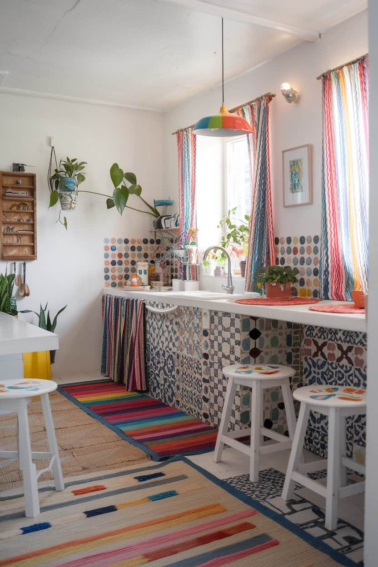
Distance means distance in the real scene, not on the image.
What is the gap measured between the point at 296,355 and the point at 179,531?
4.81ft

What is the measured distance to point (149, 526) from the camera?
2.18 m

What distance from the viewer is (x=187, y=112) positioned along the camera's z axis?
16.4ft

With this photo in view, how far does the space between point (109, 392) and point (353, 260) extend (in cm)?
238

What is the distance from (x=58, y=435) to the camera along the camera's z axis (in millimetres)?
3332

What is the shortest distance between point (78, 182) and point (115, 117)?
33.6 inches

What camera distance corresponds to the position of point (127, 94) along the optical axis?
4867 mm

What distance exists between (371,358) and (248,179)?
2.95m

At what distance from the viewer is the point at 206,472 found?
272cm

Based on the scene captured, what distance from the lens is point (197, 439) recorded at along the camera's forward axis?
3.21 meters

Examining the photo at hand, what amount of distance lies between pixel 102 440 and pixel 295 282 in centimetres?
161

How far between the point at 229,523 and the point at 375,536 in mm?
657

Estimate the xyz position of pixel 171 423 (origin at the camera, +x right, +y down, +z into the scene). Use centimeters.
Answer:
(-12, 96, 353)

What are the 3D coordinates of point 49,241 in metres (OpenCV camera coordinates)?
(-1.32, -0.40, 4.89)

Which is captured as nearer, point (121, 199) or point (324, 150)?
point (324, 150)

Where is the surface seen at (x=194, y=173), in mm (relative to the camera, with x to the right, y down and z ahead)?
(48, -1013, 4762)

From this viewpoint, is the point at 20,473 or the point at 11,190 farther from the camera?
the point at 11,190

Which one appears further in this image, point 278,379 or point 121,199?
point 121,199

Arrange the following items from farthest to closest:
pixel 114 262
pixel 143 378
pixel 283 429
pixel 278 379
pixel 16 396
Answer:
pixel 114 262 → pixel 143 378 → pixel 283 429 → pixel 278 379 → pixel 16 396

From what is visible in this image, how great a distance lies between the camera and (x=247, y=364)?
122 inches

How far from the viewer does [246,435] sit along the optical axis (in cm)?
299

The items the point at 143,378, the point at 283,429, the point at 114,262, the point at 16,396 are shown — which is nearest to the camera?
the point at 16,396

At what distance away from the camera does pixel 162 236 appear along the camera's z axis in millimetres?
5414
